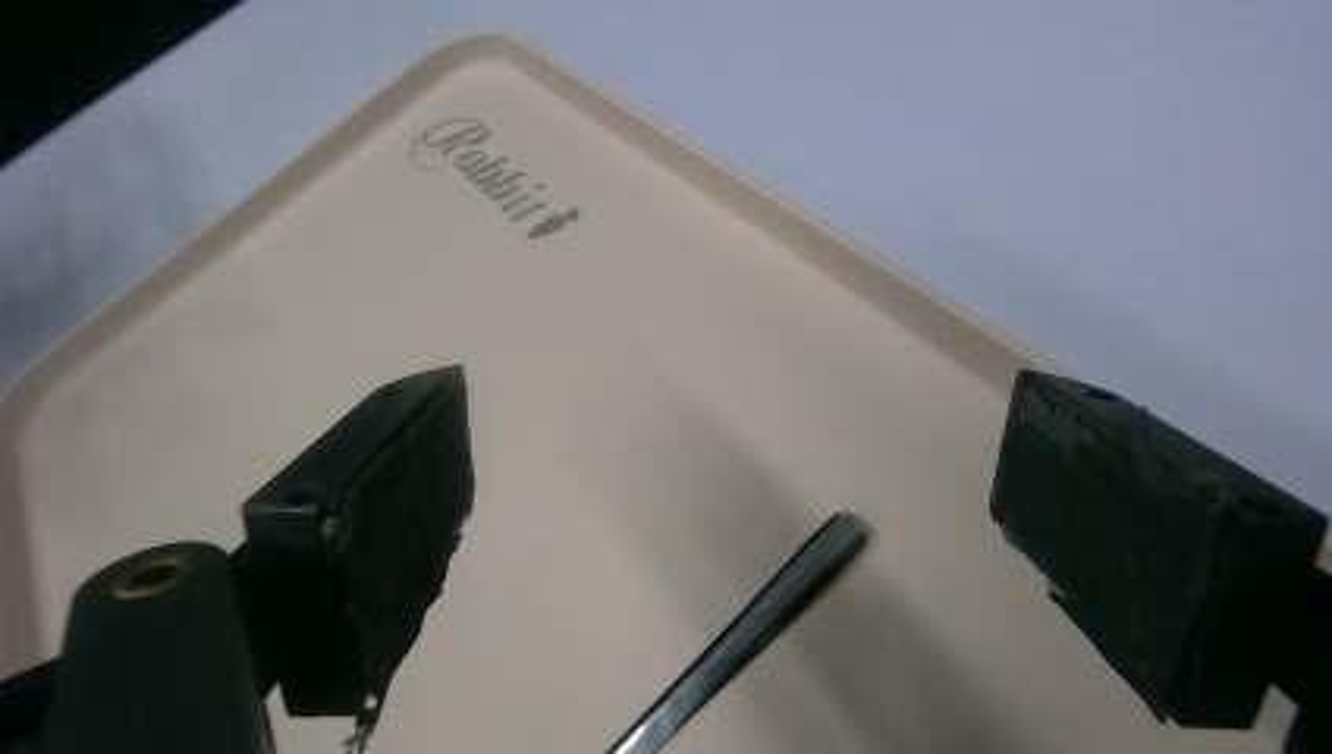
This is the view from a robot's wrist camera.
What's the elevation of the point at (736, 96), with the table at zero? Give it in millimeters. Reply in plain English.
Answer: Its height is 0 mm.
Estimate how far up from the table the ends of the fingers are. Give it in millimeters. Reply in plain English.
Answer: I'd estimate 63 mm.
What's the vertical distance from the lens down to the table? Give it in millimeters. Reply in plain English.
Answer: It's 163 mm up.
